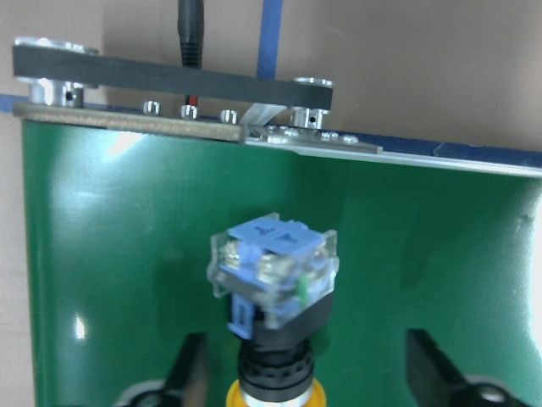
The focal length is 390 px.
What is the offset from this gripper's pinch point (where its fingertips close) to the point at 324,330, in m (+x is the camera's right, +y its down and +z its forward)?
(0.010, -0.002, 0.014)

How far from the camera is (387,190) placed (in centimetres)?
16.2

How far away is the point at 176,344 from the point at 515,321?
159mm

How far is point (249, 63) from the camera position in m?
0.209

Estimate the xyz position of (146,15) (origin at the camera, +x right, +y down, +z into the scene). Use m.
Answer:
(-0.064, -0.094, 0.196)

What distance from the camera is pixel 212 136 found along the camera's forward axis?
0.480 feet

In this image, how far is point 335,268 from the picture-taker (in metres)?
0.162

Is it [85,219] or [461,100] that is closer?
[85,219]

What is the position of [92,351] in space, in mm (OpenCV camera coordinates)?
(-74, 61, 160)

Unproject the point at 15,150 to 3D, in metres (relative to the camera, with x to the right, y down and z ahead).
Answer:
(-0.136, -0.027, 0.204)

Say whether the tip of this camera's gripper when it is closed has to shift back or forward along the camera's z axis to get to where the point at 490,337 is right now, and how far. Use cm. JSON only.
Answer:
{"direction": "forward", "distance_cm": 2.8}

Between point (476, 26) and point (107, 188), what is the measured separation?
0.704ft

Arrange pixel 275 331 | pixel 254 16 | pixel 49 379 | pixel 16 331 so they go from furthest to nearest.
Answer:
pixel 16 331 → pixel 254 16 → pixel 49 379 → pixel 275 331

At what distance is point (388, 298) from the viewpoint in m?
0.175

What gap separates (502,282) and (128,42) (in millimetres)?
216

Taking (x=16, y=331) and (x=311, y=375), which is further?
(x=16, y=331)

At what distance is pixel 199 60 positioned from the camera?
0.660 ft

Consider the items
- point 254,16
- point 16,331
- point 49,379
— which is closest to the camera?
point 49,379

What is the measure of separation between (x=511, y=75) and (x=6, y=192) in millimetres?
294

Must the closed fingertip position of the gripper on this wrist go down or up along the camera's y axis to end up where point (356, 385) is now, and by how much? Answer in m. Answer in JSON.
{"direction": "down", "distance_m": 0.027}

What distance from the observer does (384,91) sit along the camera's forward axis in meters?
0.224

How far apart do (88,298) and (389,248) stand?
0.411 feet

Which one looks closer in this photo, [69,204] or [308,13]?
[69,204]

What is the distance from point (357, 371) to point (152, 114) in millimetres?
144

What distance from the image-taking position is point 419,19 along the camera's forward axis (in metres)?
0.216

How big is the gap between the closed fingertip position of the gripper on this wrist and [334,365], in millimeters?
29

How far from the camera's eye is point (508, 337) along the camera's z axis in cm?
19.0
